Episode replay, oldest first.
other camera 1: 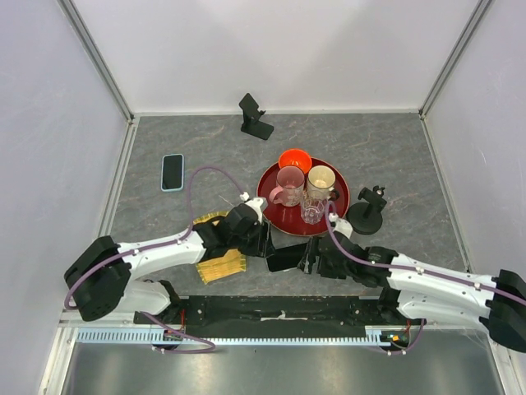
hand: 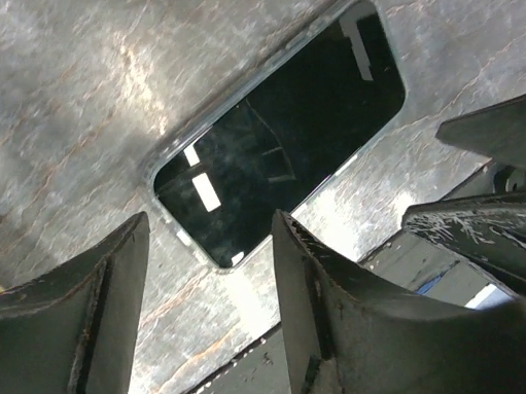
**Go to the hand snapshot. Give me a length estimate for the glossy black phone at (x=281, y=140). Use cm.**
14.4 cm.

